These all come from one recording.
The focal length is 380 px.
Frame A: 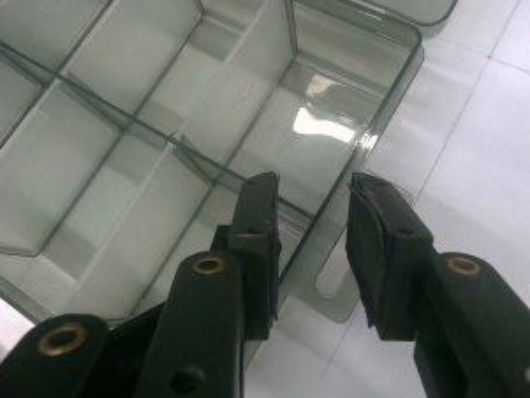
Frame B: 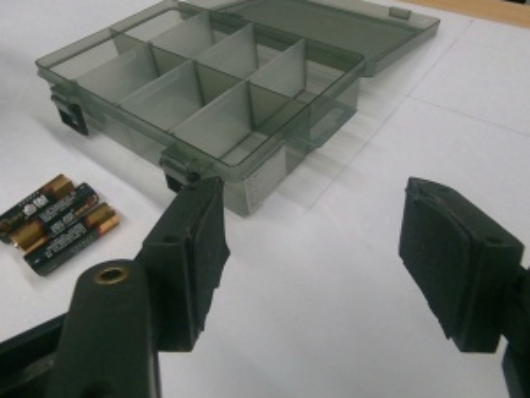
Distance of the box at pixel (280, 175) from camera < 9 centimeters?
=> No
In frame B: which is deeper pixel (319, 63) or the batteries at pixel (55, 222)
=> pixel (319, 63)
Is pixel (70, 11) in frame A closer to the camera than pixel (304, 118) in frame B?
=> Yes
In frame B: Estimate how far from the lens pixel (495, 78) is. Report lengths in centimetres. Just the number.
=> 28.9
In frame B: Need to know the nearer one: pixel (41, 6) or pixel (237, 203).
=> pixel (237, 203)
